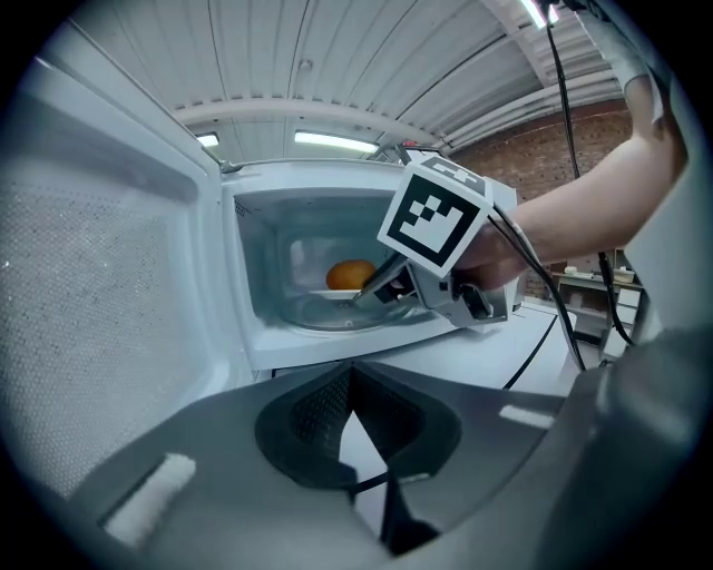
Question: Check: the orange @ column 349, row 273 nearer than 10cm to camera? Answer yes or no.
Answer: No.

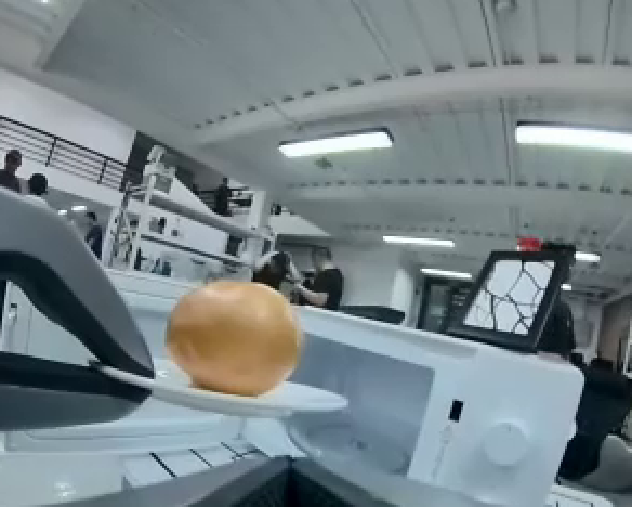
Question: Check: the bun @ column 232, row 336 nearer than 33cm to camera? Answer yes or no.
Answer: Yes.

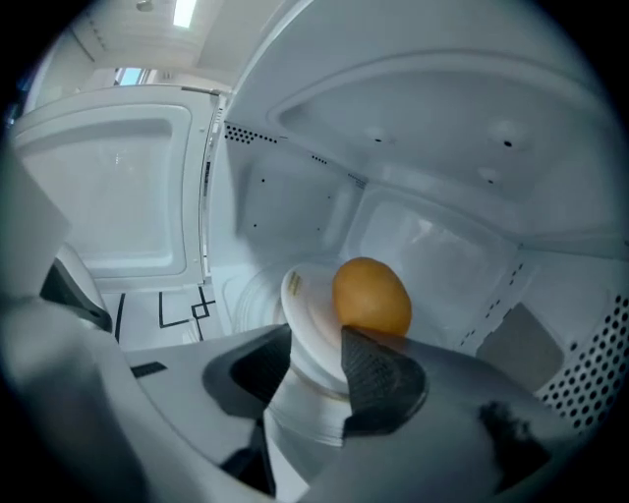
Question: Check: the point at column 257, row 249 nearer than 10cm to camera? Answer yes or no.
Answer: No.

